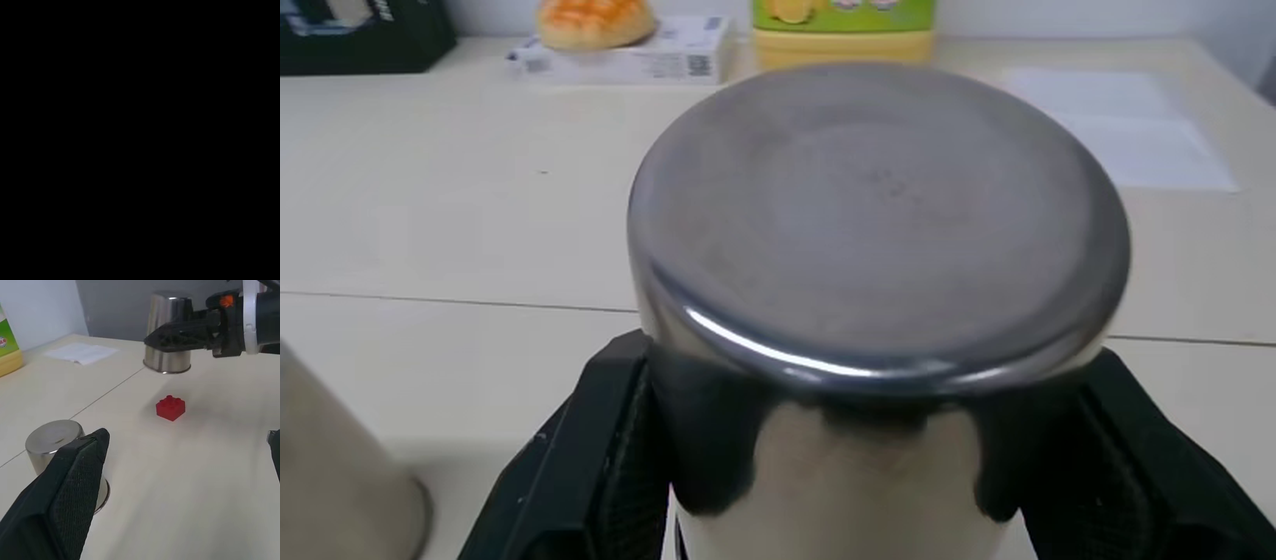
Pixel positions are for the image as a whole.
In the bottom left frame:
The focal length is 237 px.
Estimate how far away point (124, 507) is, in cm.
22.4
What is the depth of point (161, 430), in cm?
32.3
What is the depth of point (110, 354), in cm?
59.9
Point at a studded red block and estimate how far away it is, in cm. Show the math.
Location: (170, 408)
Edge pixels: (157, 403), (183, 412)
Apparent size = sqrt((183 - 157)**2 + (412 - 403)**2) = 28 px
True size ~ 4.2 cm
Distance = focal length * true size / apparent size = 237 * 4.2 / 28 = 35.6 cm
